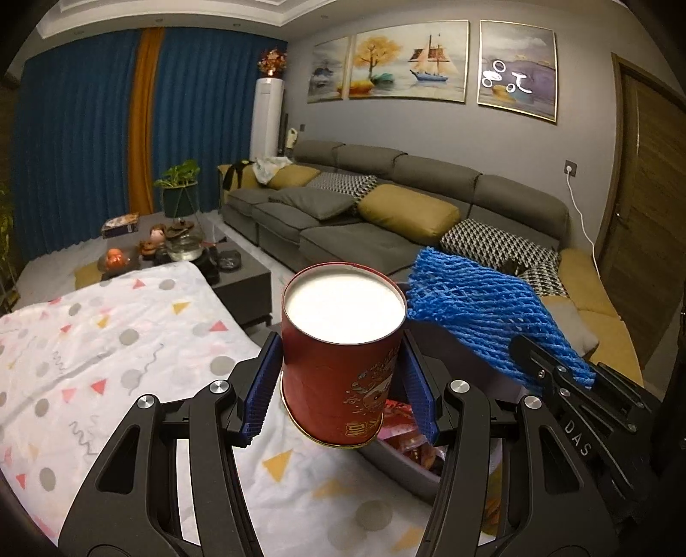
Tell me the distance from the viewpoint to the surface at 358,81. In m, please. Round it. Leave out the unit. 2.0
Tell me the distance from the viewpoint to the surface at 425,136. In m, please. Round it. Leave out the unit. 1.8
Tell me the distance from the viewpoint to the surface at 250,205. In m, please. Round it. Leave out the unit. 1.9
Tell me the distance from the viewpoint to the surface at 454,287. In m, please. Round it. Leave out the unit. 0.2
Tell me the distance from the viewpoint to the surface at 322,410. In m, please. Round it. Leave out the unit. 0.1
Tell me the distance from the viewpoint to the surface at 215,75. In m, please. Round it. Leave out the unit. 2.2
